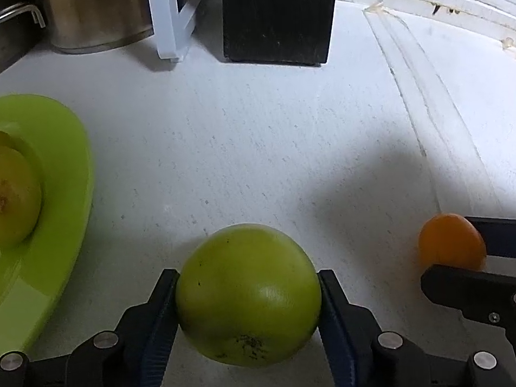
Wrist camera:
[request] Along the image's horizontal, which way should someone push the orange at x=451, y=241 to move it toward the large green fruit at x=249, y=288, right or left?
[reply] left
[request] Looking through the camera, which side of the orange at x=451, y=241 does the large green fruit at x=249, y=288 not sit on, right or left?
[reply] right
